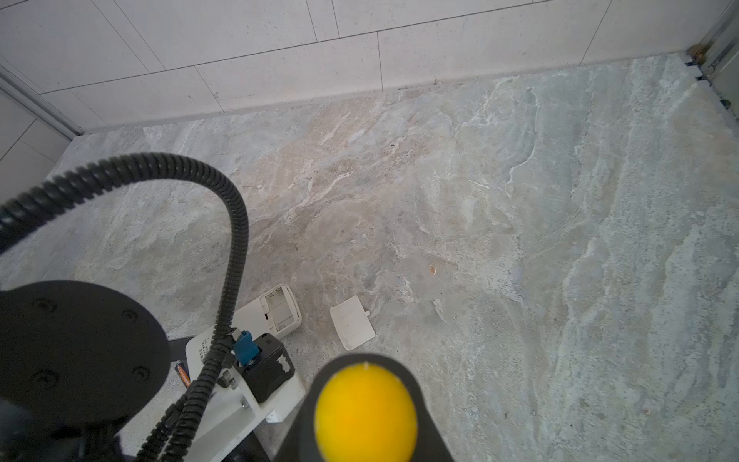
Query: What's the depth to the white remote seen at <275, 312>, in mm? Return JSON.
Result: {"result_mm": 303}
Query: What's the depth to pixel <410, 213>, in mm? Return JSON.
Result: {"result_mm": 336}
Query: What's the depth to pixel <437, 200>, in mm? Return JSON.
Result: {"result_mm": 336}
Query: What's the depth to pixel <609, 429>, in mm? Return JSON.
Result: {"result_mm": 215}
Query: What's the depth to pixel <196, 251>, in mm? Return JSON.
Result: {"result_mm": 378}
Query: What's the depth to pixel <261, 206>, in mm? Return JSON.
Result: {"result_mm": 391}
